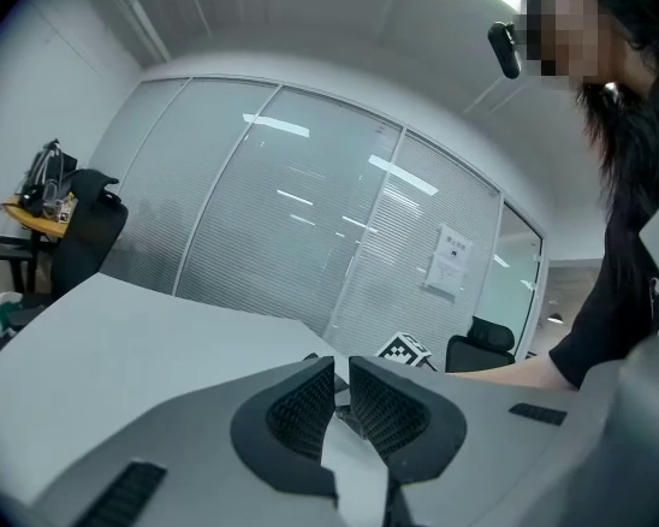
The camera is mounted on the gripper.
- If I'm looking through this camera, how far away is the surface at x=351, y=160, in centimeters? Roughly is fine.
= 115
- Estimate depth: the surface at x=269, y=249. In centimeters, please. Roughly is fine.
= 109
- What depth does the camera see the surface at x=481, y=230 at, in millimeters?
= 1211
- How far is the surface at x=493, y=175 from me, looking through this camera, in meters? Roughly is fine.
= 1.25
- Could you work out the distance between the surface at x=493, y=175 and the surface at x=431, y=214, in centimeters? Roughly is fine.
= 95
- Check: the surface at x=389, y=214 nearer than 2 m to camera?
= yes
